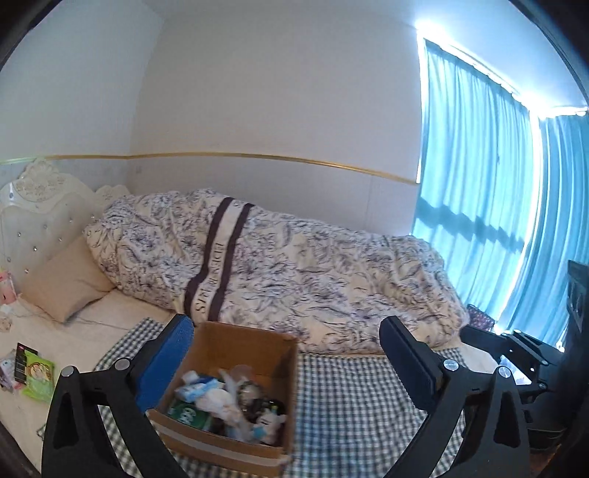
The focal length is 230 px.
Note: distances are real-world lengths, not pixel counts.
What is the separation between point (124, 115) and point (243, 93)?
930 mm

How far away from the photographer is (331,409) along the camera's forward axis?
42.6cm

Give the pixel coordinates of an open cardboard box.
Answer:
(236, 386)

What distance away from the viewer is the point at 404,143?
46.50 inches

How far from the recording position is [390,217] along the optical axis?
1.327m

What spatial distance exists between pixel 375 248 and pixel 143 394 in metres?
0.942

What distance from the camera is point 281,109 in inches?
47.10

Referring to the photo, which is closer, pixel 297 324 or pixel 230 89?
pixel 297 324

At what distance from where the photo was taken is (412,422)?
35.4 centimetres

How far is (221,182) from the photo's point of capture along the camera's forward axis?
1.332 meters

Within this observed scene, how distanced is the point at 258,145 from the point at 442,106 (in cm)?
136.8

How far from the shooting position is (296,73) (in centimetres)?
111.3

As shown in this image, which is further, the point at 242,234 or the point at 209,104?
the point at 209,104

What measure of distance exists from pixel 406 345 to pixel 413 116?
1593 millimetres

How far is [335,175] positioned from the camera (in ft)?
4.204

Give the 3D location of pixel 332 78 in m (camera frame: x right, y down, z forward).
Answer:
(0.302, -1.104, 1.101)

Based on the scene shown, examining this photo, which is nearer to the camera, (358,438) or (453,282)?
(358,438)

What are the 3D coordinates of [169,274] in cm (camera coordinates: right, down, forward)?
(-37.2, 7.1, 66.1)
